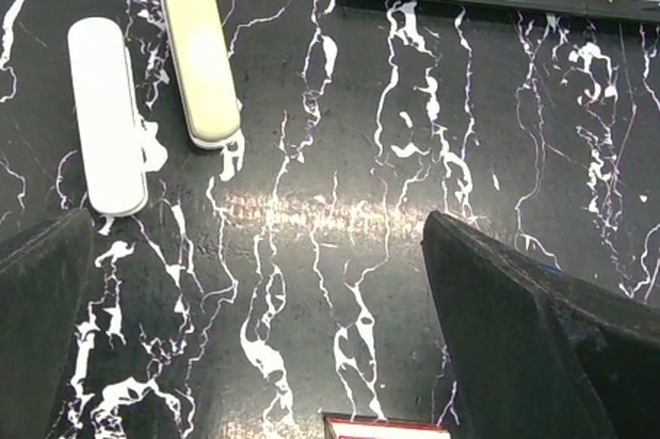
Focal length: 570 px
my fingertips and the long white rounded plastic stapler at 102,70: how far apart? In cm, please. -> 18.1
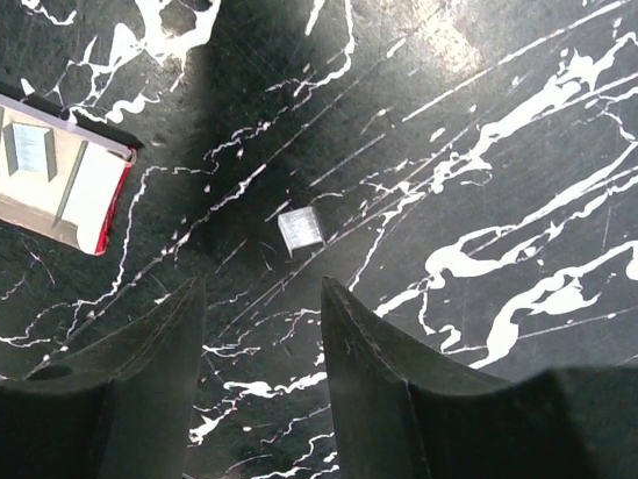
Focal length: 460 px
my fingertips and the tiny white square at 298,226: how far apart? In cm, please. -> 2.6
